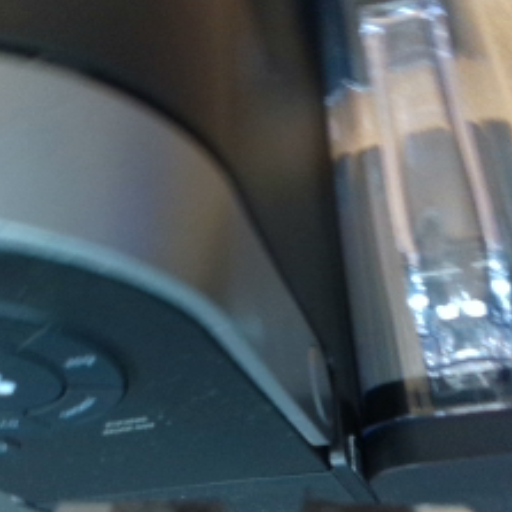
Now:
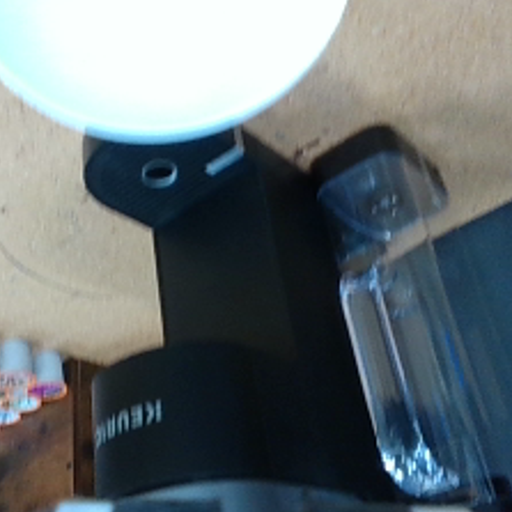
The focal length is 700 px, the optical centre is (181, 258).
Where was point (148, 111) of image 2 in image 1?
out of view
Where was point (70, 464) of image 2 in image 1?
out of view
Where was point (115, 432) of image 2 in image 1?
out of view
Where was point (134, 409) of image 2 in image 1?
out of view
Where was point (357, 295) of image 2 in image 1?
[388, 23]
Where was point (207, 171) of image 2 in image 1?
out of view
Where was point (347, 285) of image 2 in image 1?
[371, 10]
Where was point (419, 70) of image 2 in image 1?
out of view
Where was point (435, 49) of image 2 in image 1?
out of view
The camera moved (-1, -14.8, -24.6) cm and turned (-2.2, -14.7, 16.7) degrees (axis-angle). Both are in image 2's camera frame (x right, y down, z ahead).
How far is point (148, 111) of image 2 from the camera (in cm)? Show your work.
Same point in image 1: out of view, so can't triangulate
Depth by eye ≈ 15.7 cm
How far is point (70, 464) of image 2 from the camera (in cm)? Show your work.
Same point in image 1: out of view, so can't triangulate
Depth by eye ≈ 82.3 cm
